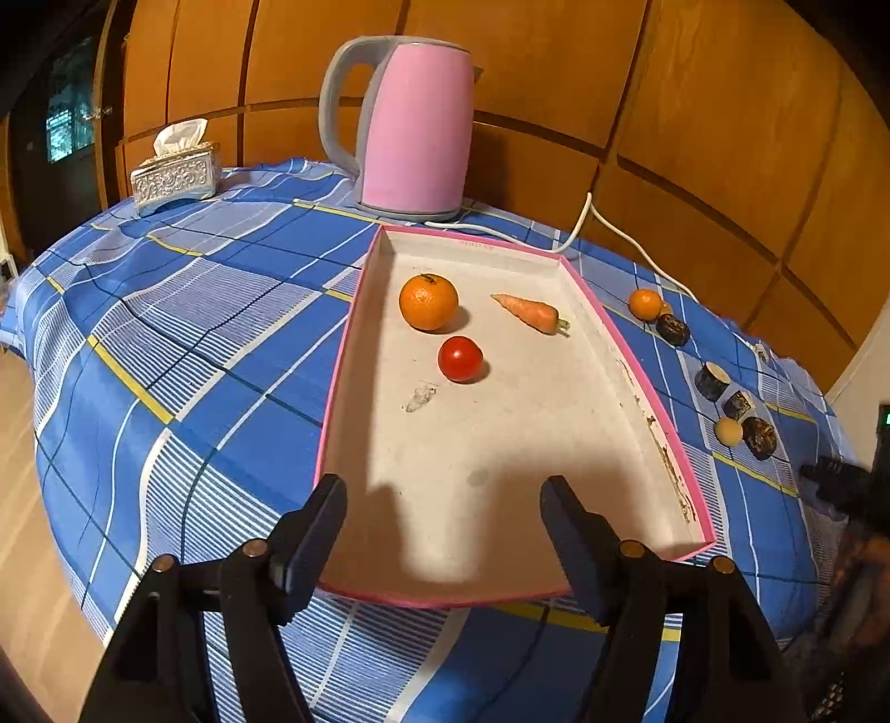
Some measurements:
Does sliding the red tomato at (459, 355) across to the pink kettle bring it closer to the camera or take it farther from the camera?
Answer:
Farther.
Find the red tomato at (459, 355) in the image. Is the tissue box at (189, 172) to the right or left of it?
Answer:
Left.
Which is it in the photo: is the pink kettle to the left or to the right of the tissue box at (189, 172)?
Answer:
Right.
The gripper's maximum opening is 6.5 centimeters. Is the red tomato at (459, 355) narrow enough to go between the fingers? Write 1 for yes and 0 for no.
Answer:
1
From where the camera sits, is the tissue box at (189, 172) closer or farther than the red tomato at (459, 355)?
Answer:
Farther.
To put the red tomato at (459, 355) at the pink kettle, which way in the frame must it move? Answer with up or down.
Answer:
Up.
